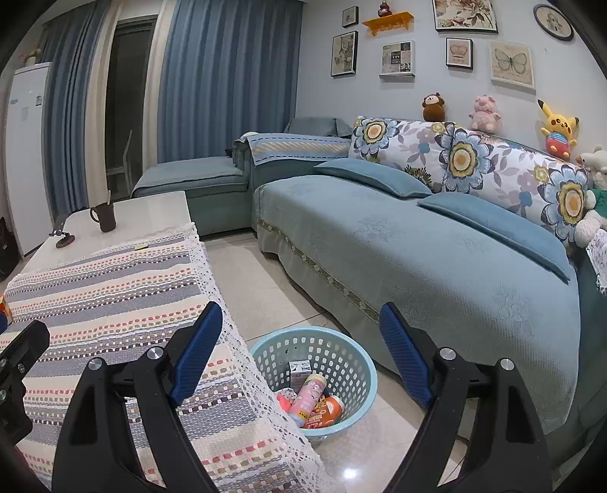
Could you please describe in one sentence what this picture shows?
A robot gripper is in a living room with a large covered sofa, a table with a patterned cloth, and a container of small items on the floor.
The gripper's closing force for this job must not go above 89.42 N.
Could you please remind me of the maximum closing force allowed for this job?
89.42 N
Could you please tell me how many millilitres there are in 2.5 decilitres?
There are 250 millilitres in 2.5 decilitres.
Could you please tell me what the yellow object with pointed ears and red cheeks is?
It is a Pikachu toy.
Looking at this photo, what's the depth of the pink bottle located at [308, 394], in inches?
It's about 17.8 inches away.
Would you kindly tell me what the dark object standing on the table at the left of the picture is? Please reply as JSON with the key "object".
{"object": "mug"}
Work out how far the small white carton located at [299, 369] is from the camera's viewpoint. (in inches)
I'd say 20.6 inches.
